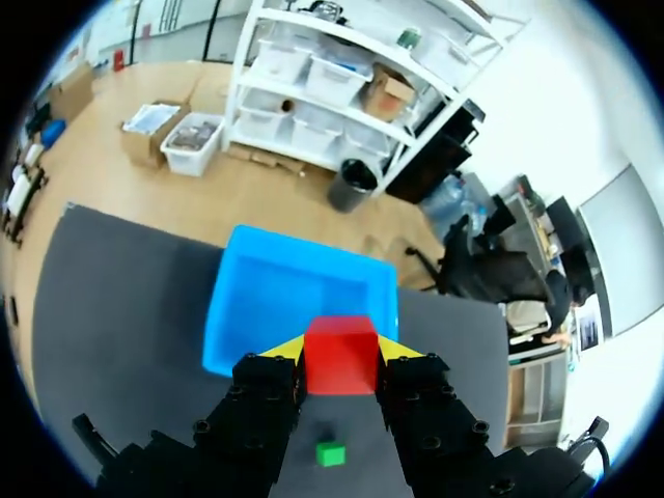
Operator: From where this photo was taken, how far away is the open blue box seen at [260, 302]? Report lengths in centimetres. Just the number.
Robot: 27.9
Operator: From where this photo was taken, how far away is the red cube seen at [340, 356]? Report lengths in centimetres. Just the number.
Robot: 9.5
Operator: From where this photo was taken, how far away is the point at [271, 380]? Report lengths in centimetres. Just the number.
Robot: 7.0
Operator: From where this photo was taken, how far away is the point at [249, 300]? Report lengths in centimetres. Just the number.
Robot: 27.3
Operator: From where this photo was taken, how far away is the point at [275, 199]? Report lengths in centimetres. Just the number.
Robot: 121.3
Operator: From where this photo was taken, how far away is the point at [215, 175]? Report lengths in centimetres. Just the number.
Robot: 109.8
